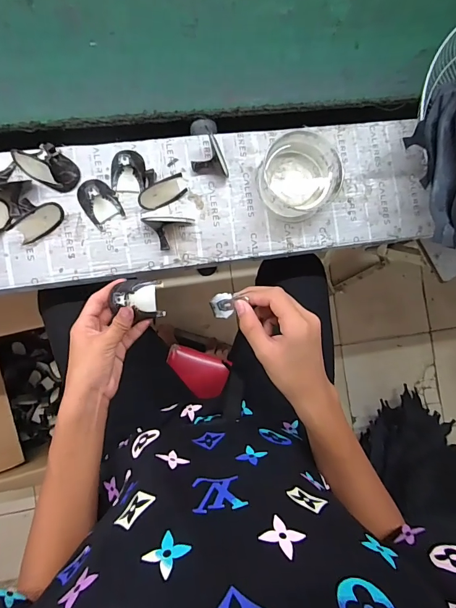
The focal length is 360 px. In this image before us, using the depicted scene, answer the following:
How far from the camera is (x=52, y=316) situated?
620 mm

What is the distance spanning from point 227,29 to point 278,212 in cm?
31.1

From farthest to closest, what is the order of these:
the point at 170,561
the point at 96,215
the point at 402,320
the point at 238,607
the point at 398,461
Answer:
the point at 402,320
the point at 398,461
the point at 96,215
the point at 170,561
the point at 238,607

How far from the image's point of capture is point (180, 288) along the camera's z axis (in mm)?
1382

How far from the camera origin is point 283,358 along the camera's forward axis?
372mm

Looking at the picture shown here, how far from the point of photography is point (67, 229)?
1.743ft

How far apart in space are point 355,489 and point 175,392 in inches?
12.77

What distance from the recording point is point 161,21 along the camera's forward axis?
0.577 metres

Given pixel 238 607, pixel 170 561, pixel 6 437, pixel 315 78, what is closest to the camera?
pixel 238 607

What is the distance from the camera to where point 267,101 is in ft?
1.956

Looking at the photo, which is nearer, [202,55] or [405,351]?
[202,55]

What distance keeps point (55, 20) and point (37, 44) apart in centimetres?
4.7

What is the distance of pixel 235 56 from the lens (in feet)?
1.930

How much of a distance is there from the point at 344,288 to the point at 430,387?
0.550m

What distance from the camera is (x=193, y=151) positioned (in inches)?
22.11

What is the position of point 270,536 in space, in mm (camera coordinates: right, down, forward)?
(29, 159, 250)

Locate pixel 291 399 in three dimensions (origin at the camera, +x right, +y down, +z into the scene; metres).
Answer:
(0.067, 0.101, 0.387)

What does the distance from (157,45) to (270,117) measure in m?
0.208

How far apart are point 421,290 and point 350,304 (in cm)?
30.5

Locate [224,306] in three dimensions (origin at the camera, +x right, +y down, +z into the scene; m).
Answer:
(-0.004, 0.003, 0.413)

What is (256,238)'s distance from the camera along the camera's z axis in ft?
1.875

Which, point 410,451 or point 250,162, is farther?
point 410,451

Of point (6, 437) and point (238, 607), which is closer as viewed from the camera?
point (238, 607)
